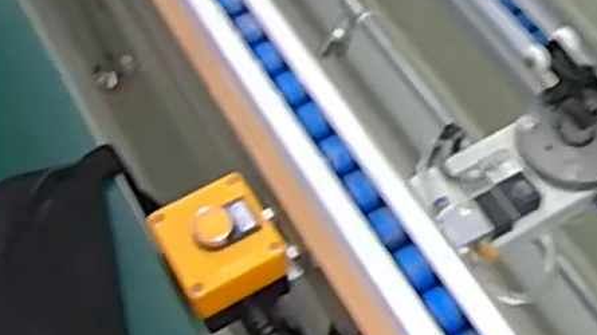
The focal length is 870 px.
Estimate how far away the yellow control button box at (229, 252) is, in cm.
62.4
